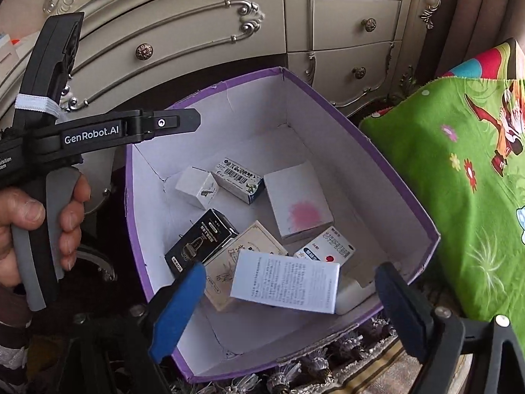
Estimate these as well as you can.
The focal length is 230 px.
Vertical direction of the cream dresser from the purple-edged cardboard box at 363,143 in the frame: up
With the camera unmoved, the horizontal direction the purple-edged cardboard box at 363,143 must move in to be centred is left.
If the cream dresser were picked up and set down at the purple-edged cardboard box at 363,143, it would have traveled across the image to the right.
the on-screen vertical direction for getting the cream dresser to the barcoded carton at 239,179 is down
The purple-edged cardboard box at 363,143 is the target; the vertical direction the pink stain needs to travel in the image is up.
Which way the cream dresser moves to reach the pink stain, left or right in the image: right.
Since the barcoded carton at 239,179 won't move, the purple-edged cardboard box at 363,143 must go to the left in the image to meet it.
